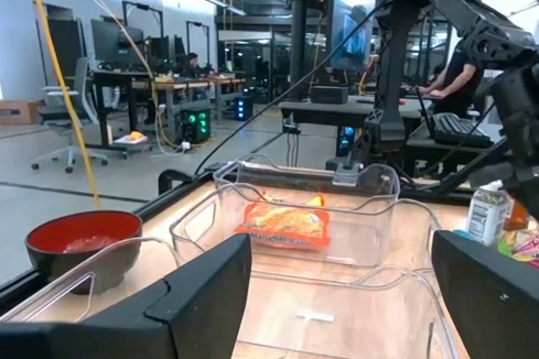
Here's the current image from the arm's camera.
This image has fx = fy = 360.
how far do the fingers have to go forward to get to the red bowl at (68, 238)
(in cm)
27.4 cm.
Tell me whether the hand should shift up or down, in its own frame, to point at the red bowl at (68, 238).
Down.
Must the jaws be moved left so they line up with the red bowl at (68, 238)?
Yes.
